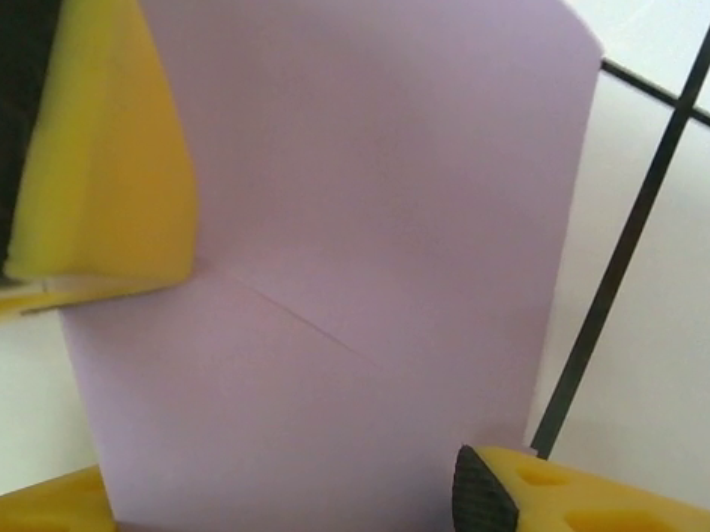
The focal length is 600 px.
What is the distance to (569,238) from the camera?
13.2cm

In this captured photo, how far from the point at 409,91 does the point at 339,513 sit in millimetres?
87

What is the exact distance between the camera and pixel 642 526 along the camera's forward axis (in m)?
0.073

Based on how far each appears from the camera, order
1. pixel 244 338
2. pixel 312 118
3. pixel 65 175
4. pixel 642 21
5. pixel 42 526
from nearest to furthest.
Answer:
1. pixel 65 175
2. pixel 42 526
3. pixel 244 338
4. pixel 312 118
5. pixel 642 21

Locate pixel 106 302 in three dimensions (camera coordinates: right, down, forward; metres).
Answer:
(-0.039, 0.006, 0.091)

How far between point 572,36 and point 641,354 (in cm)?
8.0

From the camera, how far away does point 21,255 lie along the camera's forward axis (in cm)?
4.2

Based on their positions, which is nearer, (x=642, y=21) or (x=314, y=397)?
(x=314, y=397)

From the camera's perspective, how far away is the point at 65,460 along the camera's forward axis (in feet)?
0.326

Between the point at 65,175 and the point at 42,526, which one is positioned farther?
the point at 42,526

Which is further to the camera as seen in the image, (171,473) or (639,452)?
(639,452)

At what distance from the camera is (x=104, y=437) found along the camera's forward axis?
8.1cm

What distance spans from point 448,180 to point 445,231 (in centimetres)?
1.2

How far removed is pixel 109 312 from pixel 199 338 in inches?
0.58

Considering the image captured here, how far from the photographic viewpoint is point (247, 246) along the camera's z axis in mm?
109

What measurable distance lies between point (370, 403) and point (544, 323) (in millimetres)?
42

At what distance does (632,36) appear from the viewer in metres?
0.156

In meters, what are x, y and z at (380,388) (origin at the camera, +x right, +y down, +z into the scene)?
(0.004, 0.022, 0.107)

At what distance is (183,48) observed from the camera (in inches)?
4.83

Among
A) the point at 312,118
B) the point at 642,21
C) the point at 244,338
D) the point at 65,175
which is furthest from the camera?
the point at 642,21

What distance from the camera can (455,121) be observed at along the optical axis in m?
0.132

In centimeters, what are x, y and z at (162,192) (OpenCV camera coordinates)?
(-2.2, -0.9, 6.7)

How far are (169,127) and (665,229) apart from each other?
0.114 meters
